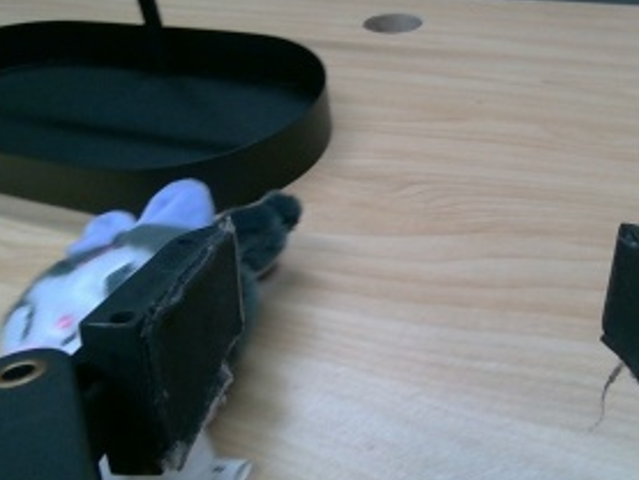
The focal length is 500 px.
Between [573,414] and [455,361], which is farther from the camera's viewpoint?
[455,361]

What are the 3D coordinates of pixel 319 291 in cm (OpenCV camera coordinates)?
(0.1, 2.0, 19.7)

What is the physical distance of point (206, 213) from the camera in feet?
0.57

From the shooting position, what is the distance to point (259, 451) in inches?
6.01

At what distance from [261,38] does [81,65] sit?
15.5 cm

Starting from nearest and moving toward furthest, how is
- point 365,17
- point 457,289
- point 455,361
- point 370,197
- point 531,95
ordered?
point 455,361
point 457,289
point 370,197
point 531,95
point 365,17

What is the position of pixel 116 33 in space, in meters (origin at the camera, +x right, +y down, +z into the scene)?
(-0.142, -0.147, 0.373)

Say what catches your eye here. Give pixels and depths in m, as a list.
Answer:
- doll [118,261]: 0.145 m

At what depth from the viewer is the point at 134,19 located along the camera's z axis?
0.48m

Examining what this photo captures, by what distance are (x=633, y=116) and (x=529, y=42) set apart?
0.393ft

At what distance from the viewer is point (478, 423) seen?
0.15 meters

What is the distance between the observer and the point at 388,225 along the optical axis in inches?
8.72

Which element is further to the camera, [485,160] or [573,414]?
[485,160]

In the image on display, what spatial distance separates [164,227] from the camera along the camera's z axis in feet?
0.53

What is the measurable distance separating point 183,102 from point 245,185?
0.401 feet

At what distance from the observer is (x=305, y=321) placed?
7.36 inches

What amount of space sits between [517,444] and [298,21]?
1.289 ft

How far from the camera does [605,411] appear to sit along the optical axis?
144mm
